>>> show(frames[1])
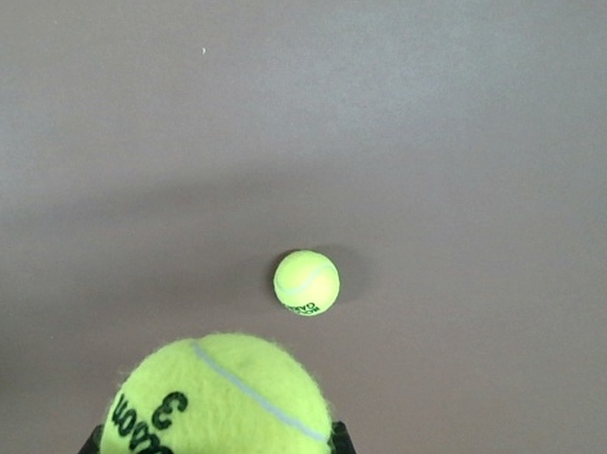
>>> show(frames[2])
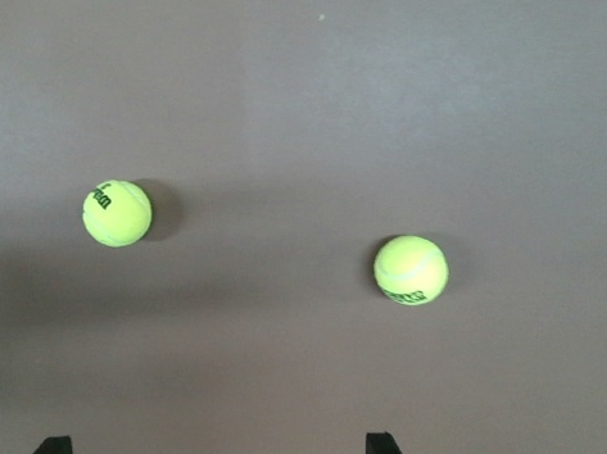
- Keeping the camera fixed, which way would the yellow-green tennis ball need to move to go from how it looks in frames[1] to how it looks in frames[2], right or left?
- Right.
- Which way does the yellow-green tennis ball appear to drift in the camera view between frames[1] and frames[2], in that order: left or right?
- Right.
